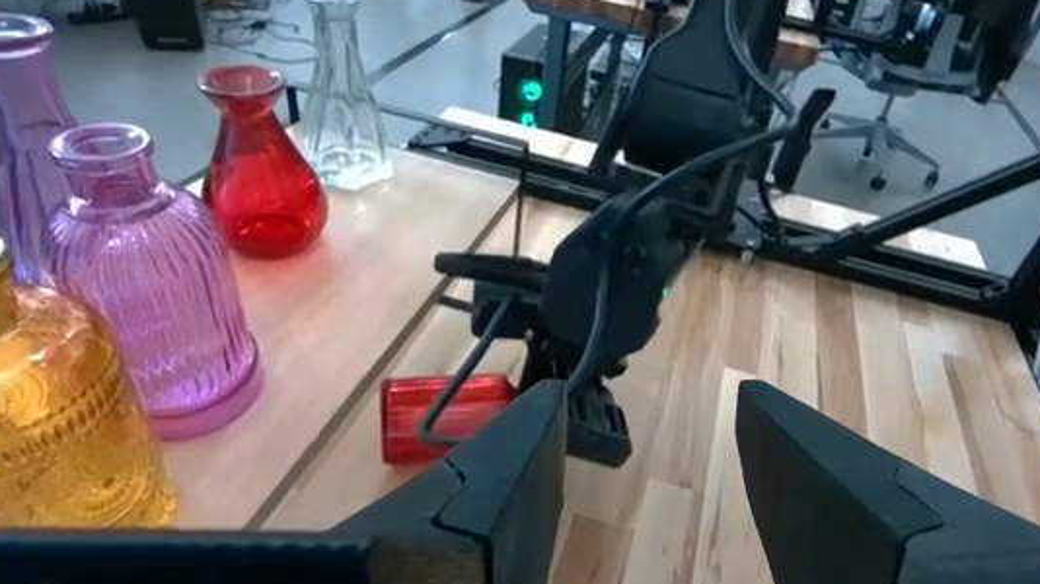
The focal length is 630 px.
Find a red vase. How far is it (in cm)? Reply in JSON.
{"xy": [263, 195], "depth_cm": 36.5}
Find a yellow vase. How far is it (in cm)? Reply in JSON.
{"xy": [69, 462], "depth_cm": 18.9}
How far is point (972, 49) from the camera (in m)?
2.80
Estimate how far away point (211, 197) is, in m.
0.36
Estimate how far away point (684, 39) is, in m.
0.34
